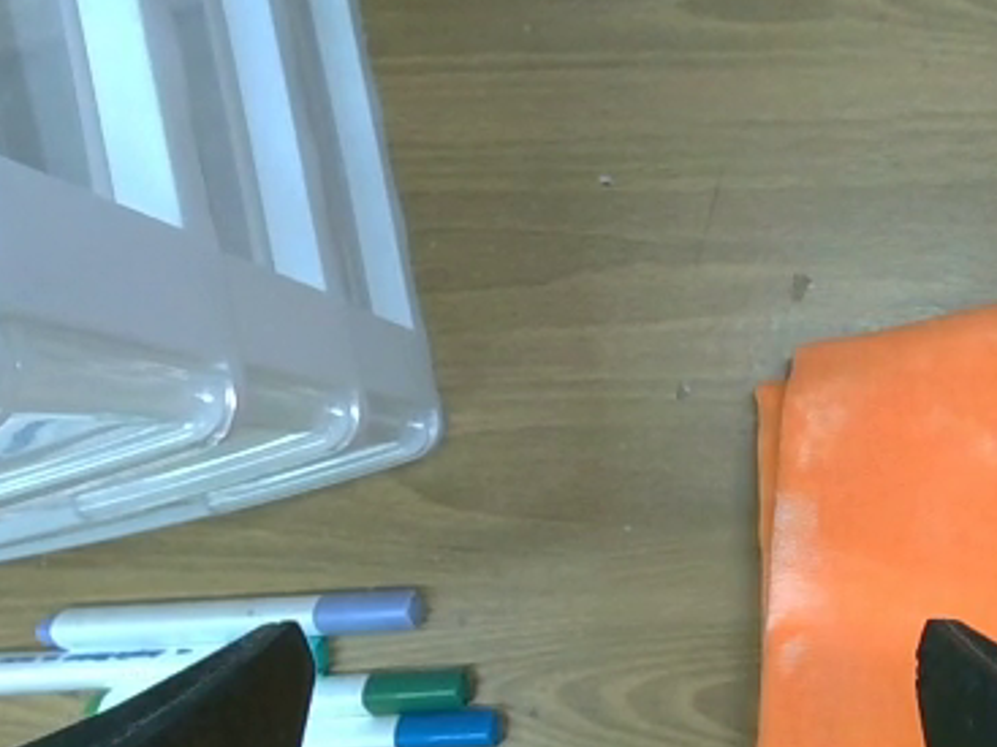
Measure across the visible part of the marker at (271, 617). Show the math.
Physical size ≈ 12.5 cm
Edges: (36, 632), (421, 609)
Size in pixels = √((421 - 36)² + (632 - 609)²) = 386 px
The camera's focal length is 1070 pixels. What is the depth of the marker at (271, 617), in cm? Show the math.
Depth = focal length · physical size / size in pixels = 1070 · 12.5 / 386 = 34.7 cm
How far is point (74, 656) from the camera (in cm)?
33.7
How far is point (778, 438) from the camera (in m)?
0.290
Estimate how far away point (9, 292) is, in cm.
13.8
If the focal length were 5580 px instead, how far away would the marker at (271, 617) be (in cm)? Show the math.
Depth = focal length · physical size / size in pixels = 5580 · 12.5 / 386 = 180.7 cm
